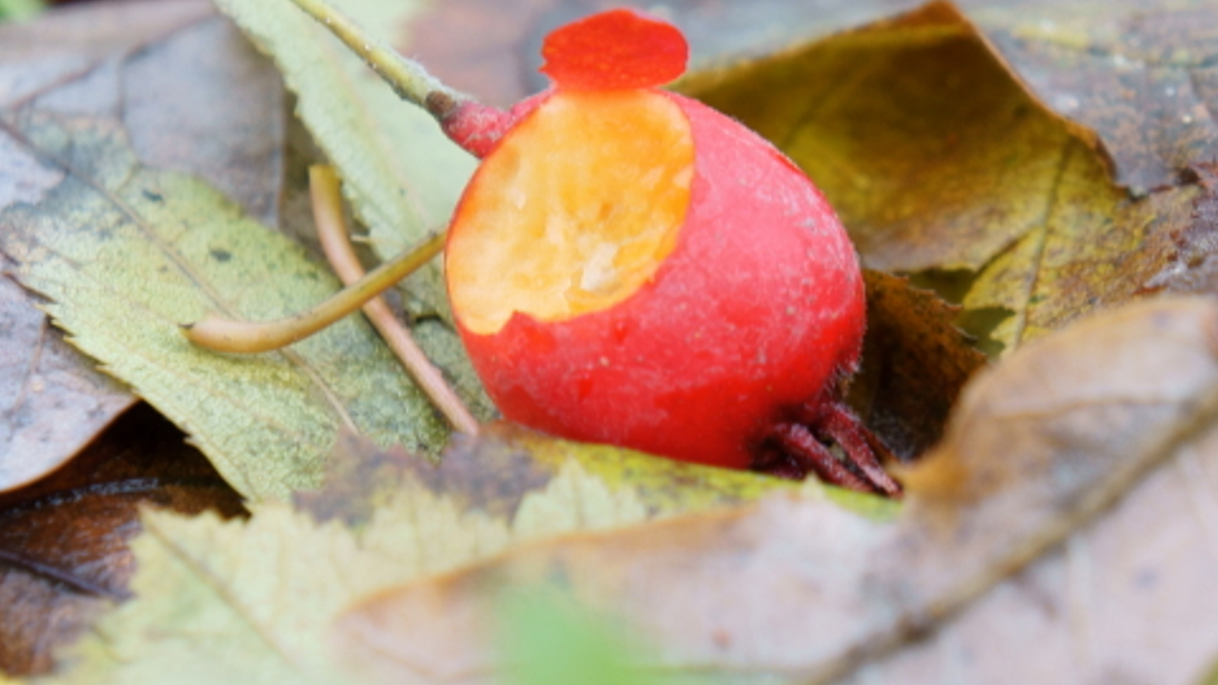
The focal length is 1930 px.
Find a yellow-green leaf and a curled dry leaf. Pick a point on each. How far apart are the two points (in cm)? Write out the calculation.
Yellow-green leaf: pixel (376, 541), depth ≈ 7.1 cm
Curled dry leaf: pixel (980, 559), depth ≈ 6.5 cm
Difference in the image plane ≈ 2.1 cm
Depth difference = 7.1 - 6.5 = 0.6 cm
Total distance = √(difference in the image plane² + depth difference²) = √(2.1² + 0.6²) = 2.2 cm
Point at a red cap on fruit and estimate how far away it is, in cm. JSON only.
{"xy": [615, 52], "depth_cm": 7.6}
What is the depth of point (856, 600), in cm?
6.5
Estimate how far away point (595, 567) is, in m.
0.066
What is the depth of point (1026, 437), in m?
0.067
